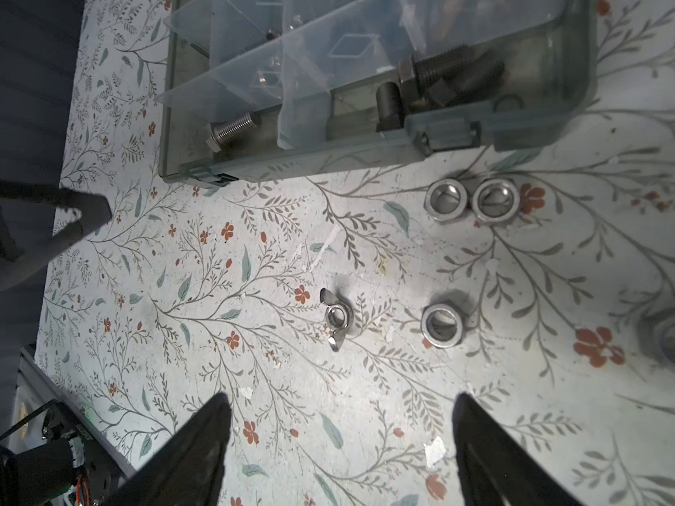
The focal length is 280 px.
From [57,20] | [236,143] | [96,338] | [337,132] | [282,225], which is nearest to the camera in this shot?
[337,132]

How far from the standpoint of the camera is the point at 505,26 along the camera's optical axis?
0.150 meters

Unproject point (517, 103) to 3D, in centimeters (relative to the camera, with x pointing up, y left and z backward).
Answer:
(7.9, -10.2, -15.7)

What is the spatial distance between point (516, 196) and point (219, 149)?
24.4cm

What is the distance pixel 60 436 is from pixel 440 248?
1.934 feet

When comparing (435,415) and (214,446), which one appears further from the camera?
(435,415)

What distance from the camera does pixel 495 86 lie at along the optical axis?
0.532 feet

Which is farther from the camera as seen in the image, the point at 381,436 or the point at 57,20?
the point at 57,20

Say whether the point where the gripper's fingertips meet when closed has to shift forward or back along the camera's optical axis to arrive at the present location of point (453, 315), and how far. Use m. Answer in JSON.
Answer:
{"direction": "forward", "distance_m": 0.062}

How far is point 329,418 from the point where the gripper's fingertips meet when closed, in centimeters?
13.2

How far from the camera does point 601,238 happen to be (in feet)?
0.452

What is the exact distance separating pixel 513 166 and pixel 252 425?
0.267 metres

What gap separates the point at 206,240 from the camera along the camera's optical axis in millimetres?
292

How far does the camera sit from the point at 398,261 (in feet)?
0.623

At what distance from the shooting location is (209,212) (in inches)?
11.54

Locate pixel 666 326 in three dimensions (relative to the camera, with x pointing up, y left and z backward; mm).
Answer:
(-29, -138, -118)

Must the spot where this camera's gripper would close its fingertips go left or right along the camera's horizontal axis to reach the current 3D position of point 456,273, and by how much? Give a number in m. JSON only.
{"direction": "right", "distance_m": 0.072}

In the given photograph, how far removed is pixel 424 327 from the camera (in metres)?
0.166

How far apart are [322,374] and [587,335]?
6.38 inches

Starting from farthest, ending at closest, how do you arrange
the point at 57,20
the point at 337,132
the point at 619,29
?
the point at 57,20, the point at 337,132, the point at 619,29

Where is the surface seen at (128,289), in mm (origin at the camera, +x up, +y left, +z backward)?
(-43, 265, -366)

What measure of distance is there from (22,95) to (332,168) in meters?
0.668

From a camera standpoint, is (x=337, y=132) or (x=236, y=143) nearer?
(x=337, y=132)

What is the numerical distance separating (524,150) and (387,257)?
98 mm

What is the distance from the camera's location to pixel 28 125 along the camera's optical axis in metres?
0.518

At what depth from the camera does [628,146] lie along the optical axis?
13.4 cm

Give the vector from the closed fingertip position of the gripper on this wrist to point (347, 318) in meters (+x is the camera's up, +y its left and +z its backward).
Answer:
(0.006, -0.006, -0.105)
